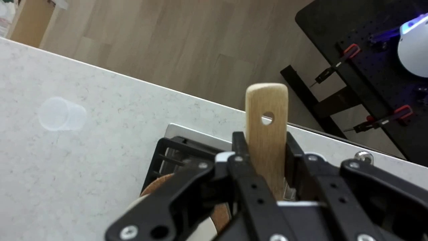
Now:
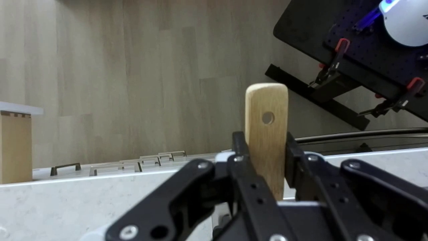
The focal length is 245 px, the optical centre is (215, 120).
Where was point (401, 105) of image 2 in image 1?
[381, 122]
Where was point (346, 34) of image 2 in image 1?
[360, 42]
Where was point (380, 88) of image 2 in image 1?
[369, 102]
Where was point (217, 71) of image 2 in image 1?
[238, 53]
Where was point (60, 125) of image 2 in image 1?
[79, 44]
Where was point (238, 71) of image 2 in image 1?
[258, 60]
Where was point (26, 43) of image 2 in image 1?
out of view
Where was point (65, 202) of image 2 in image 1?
[50, 73]
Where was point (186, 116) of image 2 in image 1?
[193, 82]
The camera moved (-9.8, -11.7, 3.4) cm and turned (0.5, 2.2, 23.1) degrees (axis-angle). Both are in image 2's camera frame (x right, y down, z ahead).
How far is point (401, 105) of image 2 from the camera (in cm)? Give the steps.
In image 1: (381, 122)
Lens distortion: small
Corrected for the turn = (381, 122) rotated by (-0.5, -2.2, -23.1) degrees = (356, 62)
Disparity in x = 356 - 401 = -45 px
Pixels from centre = 356 - 215 = 141 px
Depth = (focal length * move right - pixels from centre * move ahead) / disparity = (245 * (-9.8) - 141 * 3.4) / (-45) = (-2401 - 479.4) / (-45) = -2880.4 / (-45) = 64.0 cm
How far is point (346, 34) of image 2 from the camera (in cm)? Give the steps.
In image 1: (360, 42)
Lens distortion: small
Corrected for the turn = (360, 42) rotated by (-0.5, -2.2, -23.1) degrees = (307, -2)
Disparity in x = 307 - 346 = -39 px
Pixels from centre = 307 - 215 = 92 px
Depth = (focal length * move right - pixels from centre * move ahead) / disparity = (245 * (-9.8) - 92 * 3.4) / (-39) = (-2401 - 312.8) / (-39) = -2713.8 / (-39) = 69.6 cm
